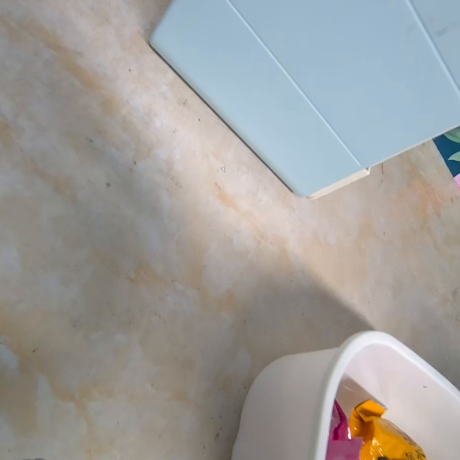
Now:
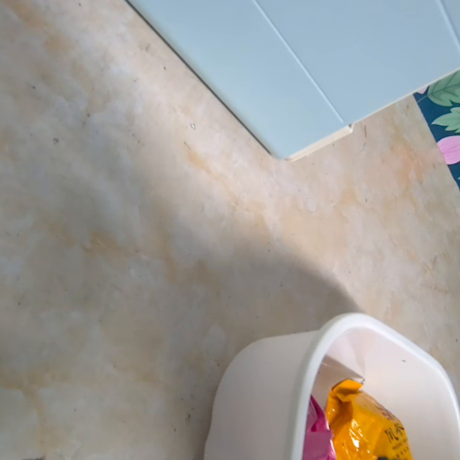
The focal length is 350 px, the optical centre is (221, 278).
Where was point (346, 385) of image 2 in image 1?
[368, 406]
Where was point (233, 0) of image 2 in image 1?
[262, 65]
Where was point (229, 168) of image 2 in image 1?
[255, 205]
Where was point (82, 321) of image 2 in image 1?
[125, 342]
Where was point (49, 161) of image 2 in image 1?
[102, 203]
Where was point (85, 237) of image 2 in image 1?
[130, 268]
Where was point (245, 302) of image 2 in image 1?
[269, 329]
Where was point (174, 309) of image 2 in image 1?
[205, 333]
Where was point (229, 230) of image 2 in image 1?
[255, 262]
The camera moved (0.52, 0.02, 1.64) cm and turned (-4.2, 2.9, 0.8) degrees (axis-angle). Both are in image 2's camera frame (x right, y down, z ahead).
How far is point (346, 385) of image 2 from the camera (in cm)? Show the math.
Match in image 1: (368, 406)
Lens distortion: small, but non-square pixels can throw off triangulation
Depth by eye ≈ 18.6 cm
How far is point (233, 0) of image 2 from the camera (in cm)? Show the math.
Match in image 1: (262, 65)
Lens distortion: small, but non-square pixels can throw off triangulation
Depth by eye ≈ 15.1 cm
